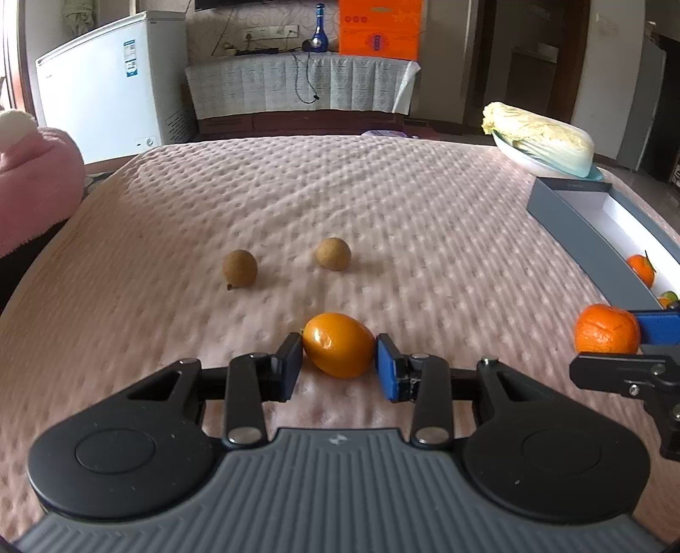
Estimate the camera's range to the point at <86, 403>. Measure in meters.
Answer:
0.131 m
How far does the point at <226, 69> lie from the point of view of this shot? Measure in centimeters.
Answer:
135.4 cm
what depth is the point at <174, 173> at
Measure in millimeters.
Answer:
350 mm
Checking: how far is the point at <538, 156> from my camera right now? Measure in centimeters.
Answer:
40.8 cm
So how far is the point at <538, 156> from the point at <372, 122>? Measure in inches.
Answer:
53.3 in
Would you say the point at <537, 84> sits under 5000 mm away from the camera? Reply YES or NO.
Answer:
YES
